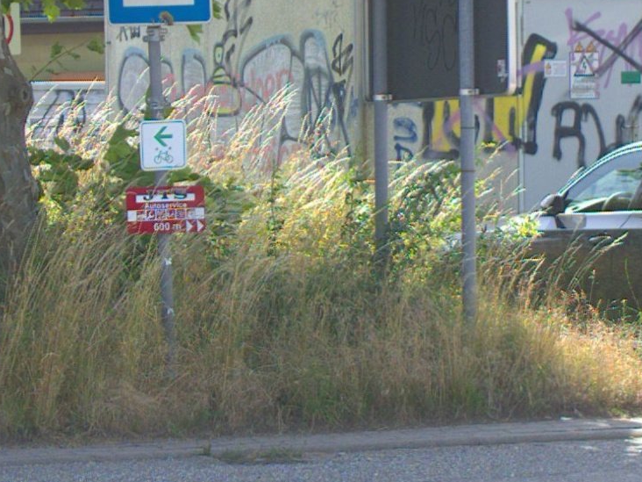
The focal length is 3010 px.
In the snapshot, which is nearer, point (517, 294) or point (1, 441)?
point (1, 441)

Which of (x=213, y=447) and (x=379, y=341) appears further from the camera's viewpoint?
(x=379, y=341)

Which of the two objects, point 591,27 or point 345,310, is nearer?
point 345,310

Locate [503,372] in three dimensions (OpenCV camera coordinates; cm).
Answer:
(93, 66, 1532)

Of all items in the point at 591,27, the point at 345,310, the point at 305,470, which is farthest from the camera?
the point at 591,27

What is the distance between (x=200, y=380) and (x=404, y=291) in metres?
1.53

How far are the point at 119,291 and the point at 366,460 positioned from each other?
1589 millimetres

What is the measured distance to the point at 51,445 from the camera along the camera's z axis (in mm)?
14055

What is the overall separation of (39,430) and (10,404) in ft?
0.63

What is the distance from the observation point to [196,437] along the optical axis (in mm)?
14312

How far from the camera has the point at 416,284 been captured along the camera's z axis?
1576 cm

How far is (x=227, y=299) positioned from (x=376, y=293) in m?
0.93

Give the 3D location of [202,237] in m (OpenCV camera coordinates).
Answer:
(-0.58, -0.02, 14.83)

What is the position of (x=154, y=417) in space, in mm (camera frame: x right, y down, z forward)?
(-794, 838, 14363)

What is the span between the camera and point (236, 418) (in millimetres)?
14583

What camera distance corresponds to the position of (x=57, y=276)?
46.8 ft

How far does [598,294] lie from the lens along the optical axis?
1574 cm

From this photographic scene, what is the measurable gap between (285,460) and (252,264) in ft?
11.6

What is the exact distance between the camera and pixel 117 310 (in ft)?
49.2

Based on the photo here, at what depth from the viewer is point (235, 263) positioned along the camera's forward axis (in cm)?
1628

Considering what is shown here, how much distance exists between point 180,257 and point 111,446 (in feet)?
3.87

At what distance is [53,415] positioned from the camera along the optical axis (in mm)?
14168

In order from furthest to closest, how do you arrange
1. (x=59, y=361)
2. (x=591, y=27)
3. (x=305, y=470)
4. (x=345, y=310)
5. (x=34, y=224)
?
(x=591, y=27) → (x=34, y=224) → (x=345, y=310) → (x=59, y=361) → (x=305, y=470)
